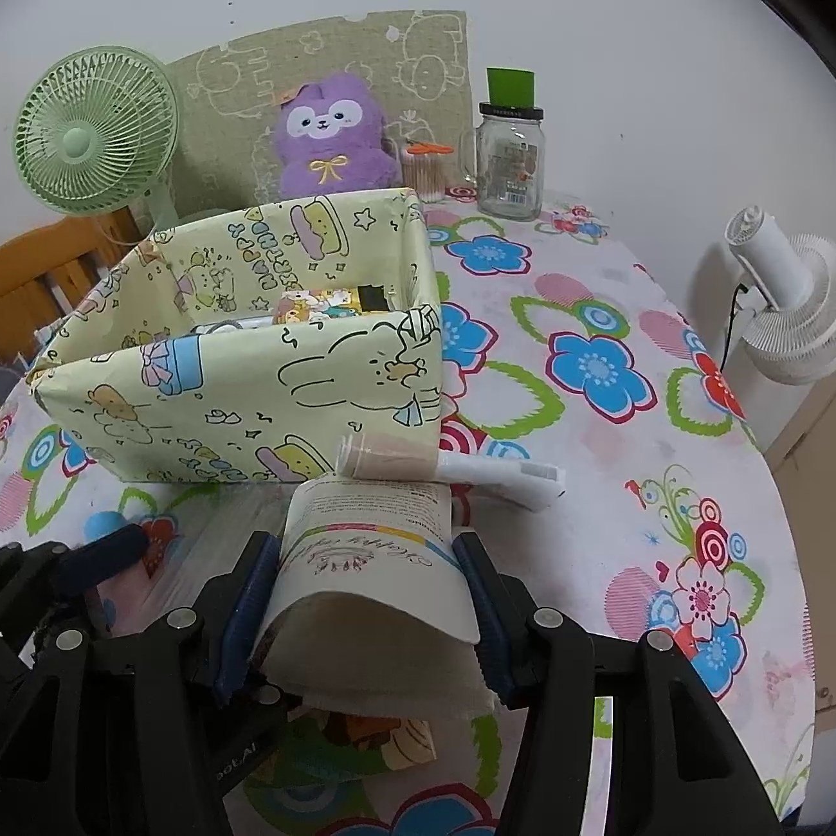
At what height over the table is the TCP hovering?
4.7 cm
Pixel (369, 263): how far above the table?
4.9 cm
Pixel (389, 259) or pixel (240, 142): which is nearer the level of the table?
pixel (389, 259)
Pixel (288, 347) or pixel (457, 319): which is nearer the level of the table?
pixel (457, 319)
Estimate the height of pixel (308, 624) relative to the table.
7.0 cm
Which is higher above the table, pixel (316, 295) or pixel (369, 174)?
pixel (369, 174)
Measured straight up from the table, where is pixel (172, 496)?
0.0 cm
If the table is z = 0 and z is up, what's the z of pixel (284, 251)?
6.4 cm
